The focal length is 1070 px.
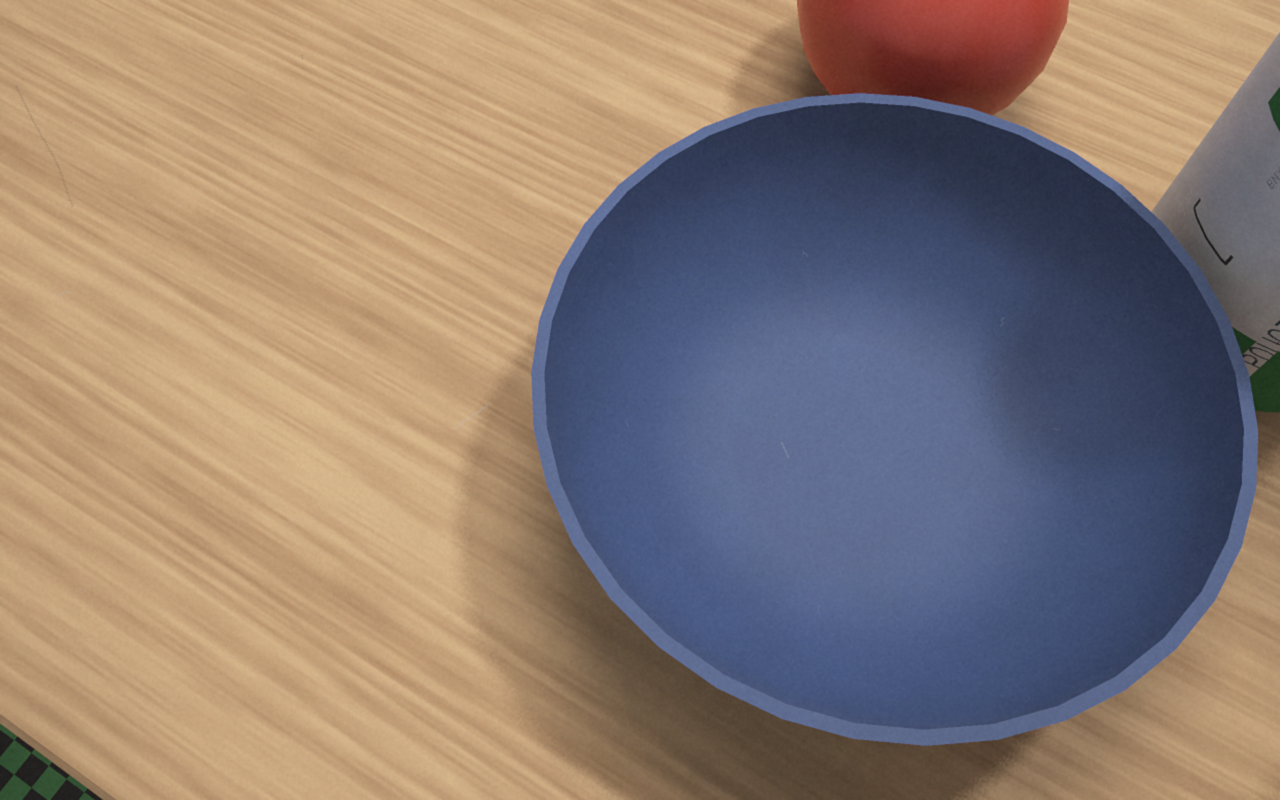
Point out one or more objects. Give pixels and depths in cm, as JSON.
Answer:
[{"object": "bowl", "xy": [894, 419], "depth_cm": 28.9}]

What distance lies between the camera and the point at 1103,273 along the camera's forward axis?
0.274 metres

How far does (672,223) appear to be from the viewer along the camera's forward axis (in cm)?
28.3

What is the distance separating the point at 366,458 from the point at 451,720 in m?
0.074

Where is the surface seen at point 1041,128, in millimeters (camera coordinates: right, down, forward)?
(125, -85, 335)

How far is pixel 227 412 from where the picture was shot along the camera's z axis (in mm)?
296

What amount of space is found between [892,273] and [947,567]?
8.3cm

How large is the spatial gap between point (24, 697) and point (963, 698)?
224 mm

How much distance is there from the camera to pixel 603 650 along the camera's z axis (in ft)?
0.877

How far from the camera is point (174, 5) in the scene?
0.361m

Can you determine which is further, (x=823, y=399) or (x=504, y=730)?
(x=823, y=399)

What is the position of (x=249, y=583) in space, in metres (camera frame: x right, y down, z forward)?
(-0.100, 0.047, 0.276)

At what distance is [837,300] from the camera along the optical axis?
11.90 inches

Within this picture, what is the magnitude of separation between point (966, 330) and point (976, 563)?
6.6cm

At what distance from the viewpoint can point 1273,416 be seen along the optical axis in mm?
292

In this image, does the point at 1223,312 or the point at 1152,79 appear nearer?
the point at 1223,312

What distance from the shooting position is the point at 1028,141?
0.889ft

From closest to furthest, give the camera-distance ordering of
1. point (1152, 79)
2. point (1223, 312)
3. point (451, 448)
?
point (1223, 312)
point (451, 448)
point (1152, 79)
